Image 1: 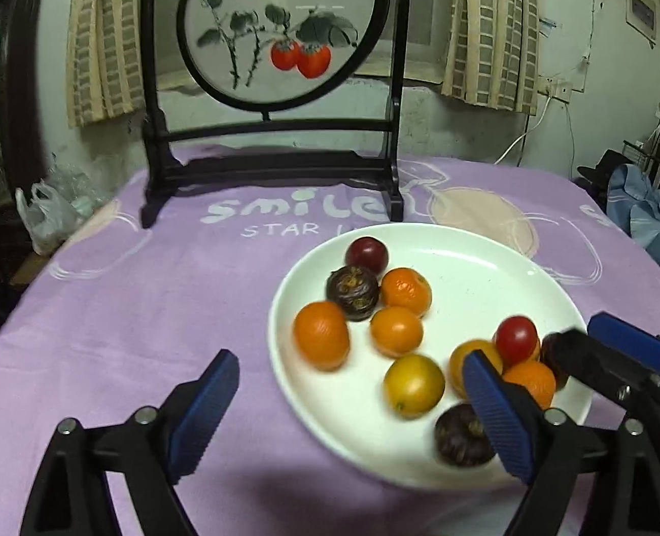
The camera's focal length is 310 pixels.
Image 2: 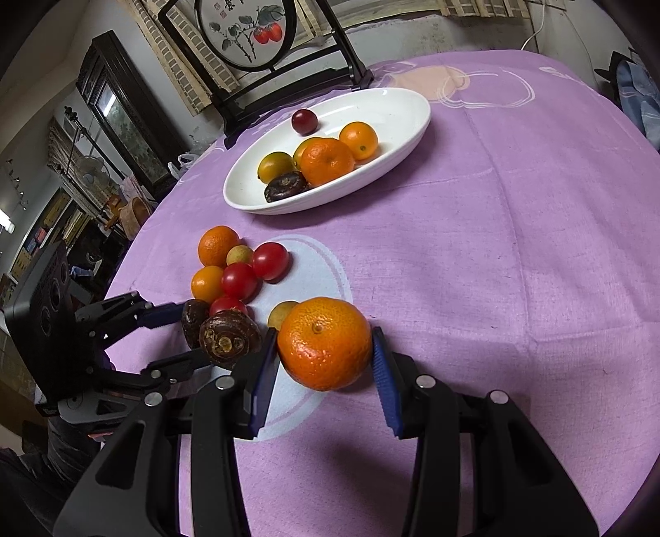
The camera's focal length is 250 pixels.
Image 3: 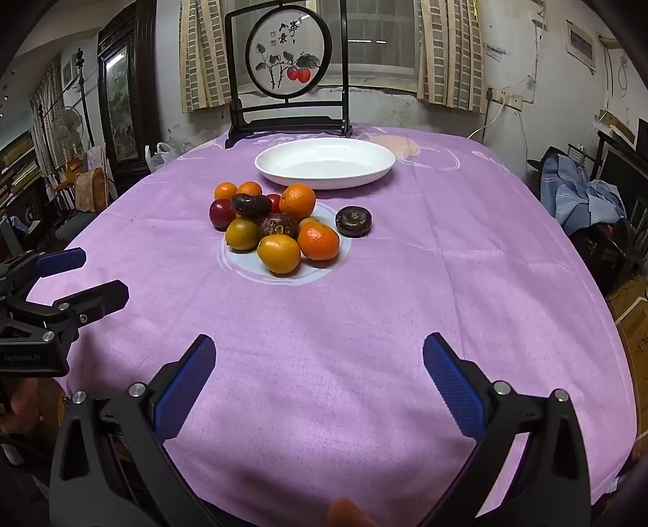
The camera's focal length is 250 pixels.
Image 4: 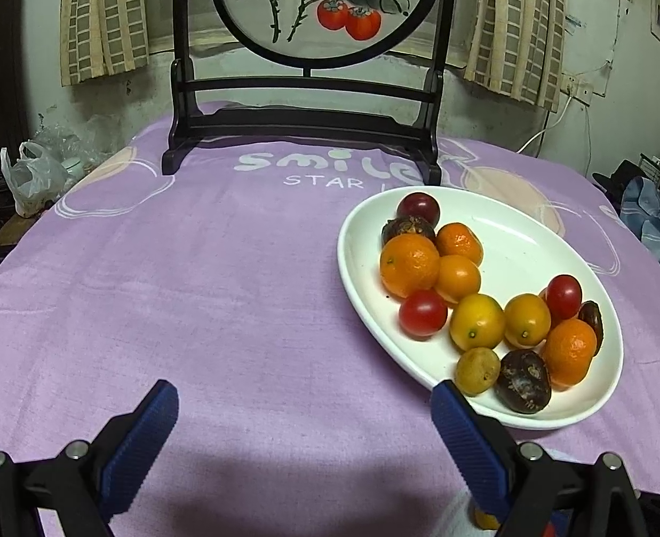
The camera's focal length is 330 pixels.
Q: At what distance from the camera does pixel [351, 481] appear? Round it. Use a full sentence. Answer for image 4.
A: The camera sees pixel [351, 481] at a depth of 14 cm.
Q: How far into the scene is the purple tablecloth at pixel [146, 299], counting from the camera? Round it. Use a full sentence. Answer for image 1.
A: As far as I can tell, the purple tablecloth at pixel [146, 299] is 26 cm from the camera.
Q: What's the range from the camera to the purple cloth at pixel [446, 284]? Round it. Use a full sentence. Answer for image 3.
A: Measured from the camera, the purple cloth at pixel [446, 284] is 22 cm away.
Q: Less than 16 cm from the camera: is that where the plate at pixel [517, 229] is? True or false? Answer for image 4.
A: false
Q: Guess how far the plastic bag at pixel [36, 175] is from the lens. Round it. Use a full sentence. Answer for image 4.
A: From where the picture was taken, the plastic bag at pixel [36, 175] is about 66 cm away.
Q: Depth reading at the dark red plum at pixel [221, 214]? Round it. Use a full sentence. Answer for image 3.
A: Measured from the camera, the dark red plum at pixel [221, 214] is 30 cm away.
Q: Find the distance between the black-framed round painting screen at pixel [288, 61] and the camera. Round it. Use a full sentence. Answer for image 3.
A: The black-framed round painting screen at pixel [288, 61] is at a depth of 51 cm.
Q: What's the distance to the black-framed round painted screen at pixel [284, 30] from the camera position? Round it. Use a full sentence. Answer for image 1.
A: The black-framed round painted screen at pixel [284, 30] is at a depth of 30 cm.
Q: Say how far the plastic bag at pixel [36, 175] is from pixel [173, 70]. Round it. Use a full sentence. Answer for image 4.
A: The plastic bag at pixel [36, 175] and pixel [173, 70] are 74 cm apart.
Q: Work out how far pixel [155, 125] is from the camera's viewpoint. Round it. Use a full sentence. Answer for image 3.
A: The estimated depth of pixel [155, 125] from the camera is 122 cm.
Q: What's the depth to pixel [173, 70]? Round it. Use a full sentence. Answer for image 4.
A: Pixel [173, 70] lies at roughly 34 cm from the camera.
